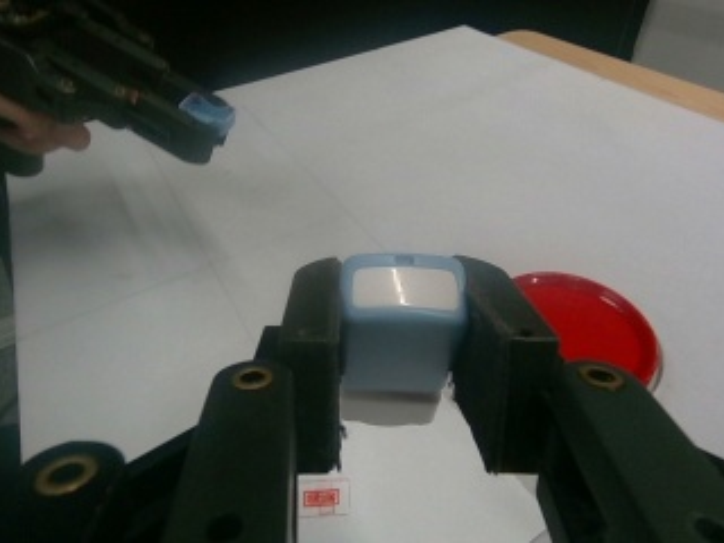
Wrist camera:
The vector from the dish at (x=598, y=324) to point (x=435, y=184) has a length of 6.0 inches.
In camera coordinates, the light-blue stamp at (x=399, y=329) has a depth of 3.1 inches.
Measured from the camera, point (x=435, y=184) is 13.4 inches away.
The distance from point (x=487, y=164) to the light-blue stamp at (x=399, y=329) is 11.9 inches.
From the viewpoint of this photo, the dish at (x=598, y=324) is 8.9 inches away.
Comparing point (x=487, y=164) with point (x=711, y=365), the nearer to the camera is point (x=711, y=365).
